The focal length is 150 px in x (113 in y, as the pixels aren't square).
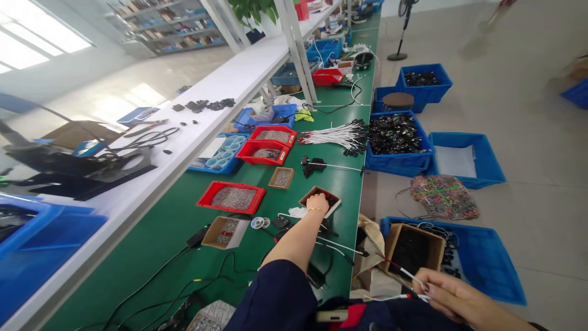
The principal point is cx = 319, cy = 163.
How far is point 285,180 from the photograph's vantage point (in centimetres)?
78.9

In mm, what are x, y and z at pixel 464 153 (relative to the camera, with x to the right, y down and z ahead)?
(1448, -127, 1480)

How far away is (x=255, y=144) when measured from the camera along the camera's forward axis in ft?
2.914

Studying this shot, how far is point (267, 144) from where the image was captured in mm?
892

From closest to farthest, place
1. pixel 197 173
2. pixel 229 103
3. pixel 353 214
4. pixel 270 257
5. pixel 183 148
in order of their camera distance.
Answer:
pixel 270 257
pixel 183 148
pixel 229 103
pixel 353 214
pixel 197 173

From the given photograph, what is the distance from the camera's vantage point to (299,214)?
65.2 centimetres

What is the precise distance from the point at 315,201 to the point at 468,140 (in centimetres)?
167.5

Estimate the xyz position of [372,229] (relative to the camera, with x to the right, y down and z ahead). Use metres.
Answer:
(0.273, 0.458, 0.766)

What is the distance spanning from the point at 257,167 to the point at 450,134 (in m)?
1.676

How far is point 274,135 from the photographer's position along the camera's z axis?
921mm

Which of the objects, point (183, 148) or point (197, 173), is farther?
point (197, 173)

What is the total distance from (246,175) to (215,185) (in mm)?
163

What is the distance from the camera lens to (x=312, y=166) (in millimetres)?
796

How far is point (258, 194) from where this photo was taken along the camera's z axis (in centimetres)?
71.9

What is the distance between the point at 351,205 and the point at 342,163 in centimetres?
28.8

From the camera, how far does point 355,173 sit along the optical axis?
74.3 centimetres

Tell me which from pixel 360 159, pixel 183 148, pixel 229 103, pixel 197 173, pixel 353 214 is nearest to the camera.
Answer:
pixel 183 148

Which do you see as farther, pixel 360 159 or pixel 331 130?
pixel 331 130

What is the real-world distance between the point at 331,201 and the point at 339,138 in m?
0.482

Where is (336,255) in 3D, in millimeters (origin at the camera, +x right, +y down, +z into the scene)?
(63, 461, 552)

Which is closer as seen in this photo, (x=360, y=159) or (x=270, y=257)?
(x=270, y=257)

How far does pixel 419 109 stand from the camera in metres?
1.793

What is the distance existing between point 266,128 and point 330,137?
410 millimetres
